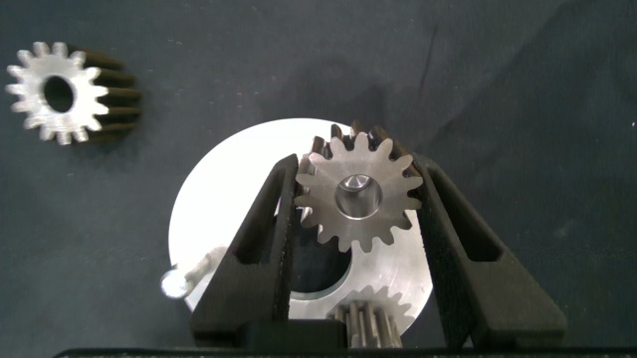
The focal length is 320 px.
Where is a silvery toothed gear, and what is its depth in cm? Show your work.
Pixel: (74, 92)
Endpoints: (70, 143), (75, 47)
Size in the image = √((75 − 70)² + (143 − 47)²) = 96 px
Real size ≈ 4.1 cm
Distance = focal length × real size / size in the image = 320 × 4.1 / 96 = 13.7 cm
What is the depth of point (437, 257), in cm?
9.0
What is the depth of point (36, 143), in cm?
16.6
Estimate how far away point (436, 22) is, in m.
0.144
